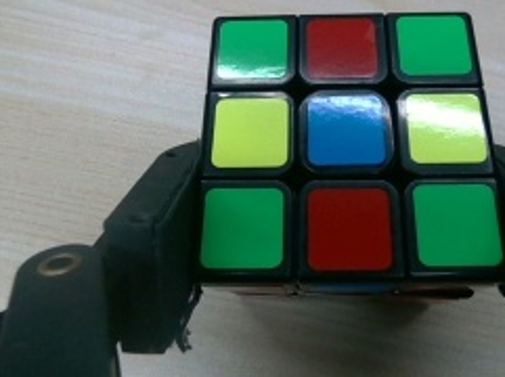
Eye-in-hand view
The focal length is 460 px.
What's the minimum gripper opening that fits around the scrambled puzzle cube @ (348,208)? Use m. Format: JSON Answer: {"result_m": 0.055}
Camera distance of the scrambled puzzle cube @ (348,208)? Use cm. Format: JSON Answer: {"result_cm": 8.1}
